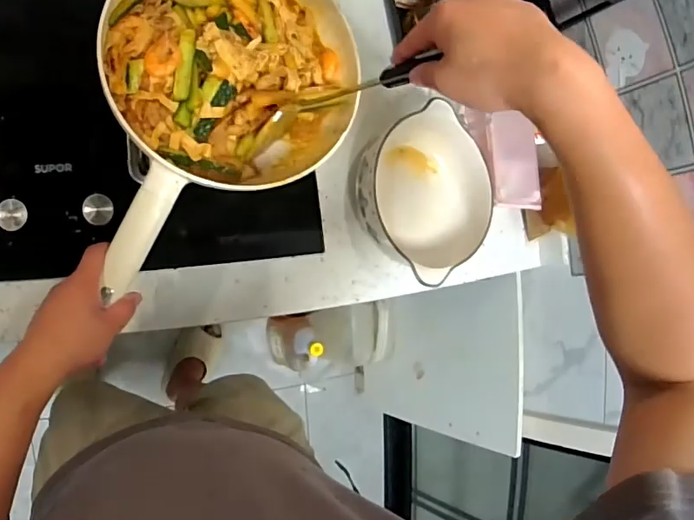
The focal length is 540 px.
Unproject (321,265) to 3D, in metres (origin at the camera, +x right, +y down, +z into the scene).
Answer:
(-0.036, 0.008, 0.756)

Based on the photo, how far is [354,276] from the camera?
785mm

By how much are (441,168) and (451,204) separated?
58 mm

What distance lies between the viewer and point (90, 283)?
17.19 inches

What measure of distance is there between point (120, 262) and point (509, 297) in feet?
2.63

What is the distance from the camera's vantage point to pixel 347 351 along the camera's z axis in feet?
4.46

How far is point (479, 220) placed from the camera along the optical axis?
824 millimetres

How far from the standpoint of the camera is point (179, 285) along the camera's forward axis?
25.60 inches

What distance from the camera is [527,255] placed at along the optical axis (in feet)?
3.30

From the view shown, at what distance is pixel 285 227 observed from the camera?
72.17 inches

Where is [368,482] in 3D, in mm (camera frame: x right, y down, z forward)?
(103, 749, 1702)

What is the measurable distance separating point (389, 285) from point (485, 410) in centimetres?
50.0

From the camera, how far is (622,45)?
2.527ft

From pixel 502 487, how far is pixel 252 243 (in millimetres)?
1290

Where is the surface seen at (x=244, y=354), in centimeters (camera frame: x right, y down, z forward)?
(-29.6, 28.5, 155.6)

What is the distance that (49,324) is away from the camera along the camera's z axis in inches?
15.41
